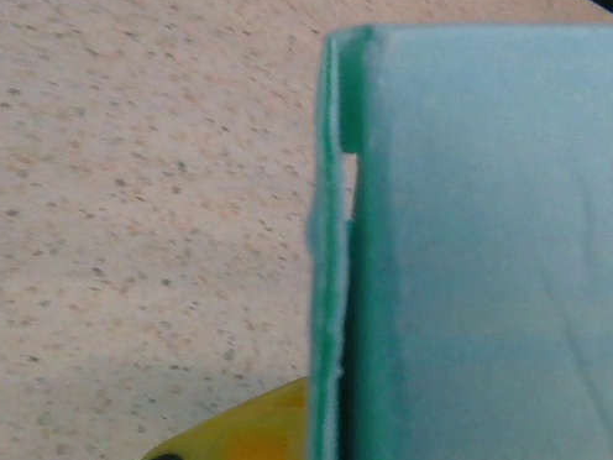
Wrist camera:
Input: Let me know the depth of pixel (216, 130).
Options: 4 inches | 9 inches
Output: 9 inches
Input: Estimate depth: pixel (116, 413).
Options: 7 inches | 13 inches
Output: 7 inches
Input: Work out how far pixel (310, 78) is from the camera's viewpoint.
Options: 15 inches | 7 inches | 10 inches
Output: 10 inches
Input: Could you estimate how much farther pixel (323, 32) is from the camera than pixel (145, 37)?
Options: 6 inches | 1 inch | 4 inches | 2 inches
Output: 2 inches
Input: In this picture, how far from the camera is pixel (113, 42)?
Options: 1 inch | 9 inches | 2 inches | 5 inches
Output: 9 inches
Input: Guess how far pixel (157, 215) is from the lens.
Options: 8 inches | 16 inches
Output: 8 inches
